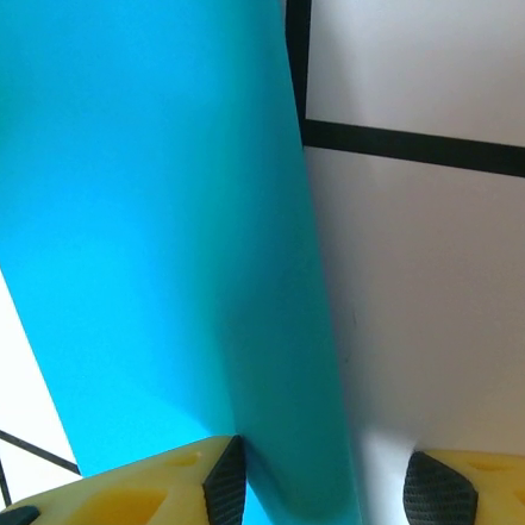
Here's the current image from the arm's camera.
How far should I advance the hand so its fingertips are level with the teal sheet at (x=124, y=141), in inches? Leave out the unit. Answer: 0.3
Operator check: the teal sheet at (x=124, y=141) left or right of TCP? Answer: left
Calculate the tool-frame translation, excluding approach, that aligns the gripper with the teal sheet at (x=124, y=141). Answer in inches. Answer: left: 1.4, up: 2.3
